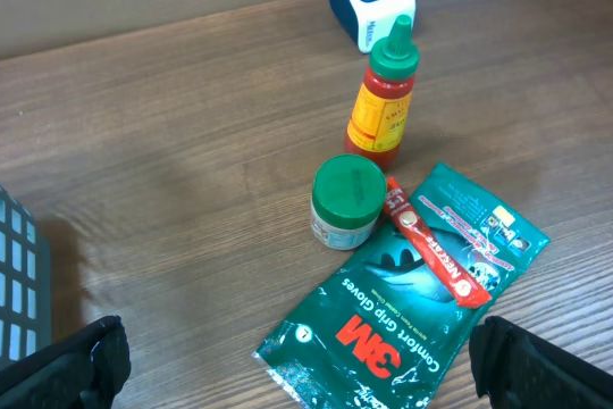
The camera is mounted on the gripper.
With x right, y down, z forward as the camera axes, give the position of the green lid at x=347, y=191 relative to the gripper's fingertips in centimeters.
[3.8, -4.6, 22.9]
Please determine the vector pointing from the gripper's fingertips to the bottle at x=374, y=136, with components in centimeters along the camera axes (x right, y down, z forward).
[6.9, -10.2, 27.3]
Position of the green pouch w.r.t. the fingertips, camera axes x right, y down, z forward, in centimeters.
[5.1, 9.5, 23.1]
